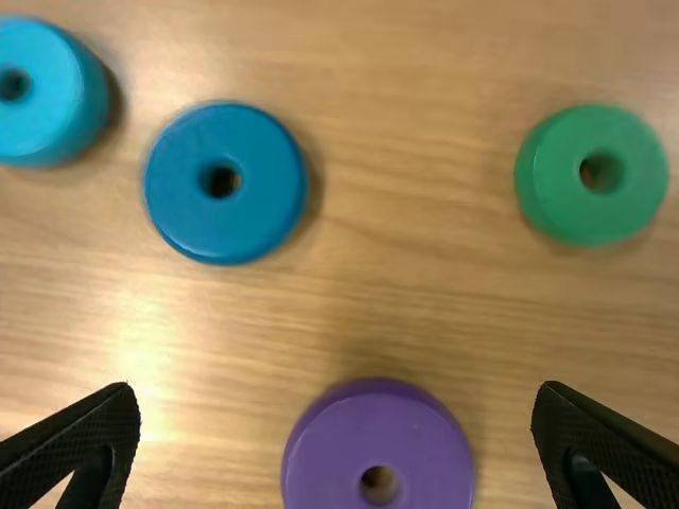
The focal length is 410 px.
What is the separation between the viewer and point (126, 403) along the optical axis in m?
0.091

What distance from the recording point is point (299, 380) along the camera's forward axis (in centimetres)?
18.0

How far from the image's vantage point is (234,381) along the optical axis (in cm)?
18.0

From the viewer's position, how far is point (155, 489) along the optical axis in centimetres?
17.9

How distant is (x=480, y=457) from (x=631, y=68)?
0.187 meters

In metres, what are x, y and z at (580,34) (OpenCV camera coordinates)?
(0.113, -0.101, 0.185)

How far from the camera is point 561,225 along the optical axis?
162 millimetres

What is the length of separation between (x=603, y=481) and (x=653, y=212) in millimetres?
126

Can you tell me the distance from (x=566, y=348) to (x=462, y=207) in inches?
3.02

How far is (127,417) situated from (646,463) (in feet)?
0.321

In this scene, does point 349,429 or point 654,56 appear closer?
point 349,429

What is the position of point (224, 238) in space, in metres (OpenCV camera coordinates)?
(-0.043, -0.007, 0.163)

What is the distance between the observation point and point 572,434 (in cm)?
7.9

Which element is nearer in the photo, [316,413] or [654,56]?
[316,413]

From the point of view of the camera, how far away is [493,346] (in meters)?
0.179

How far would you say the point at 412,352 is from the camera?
17.9cm
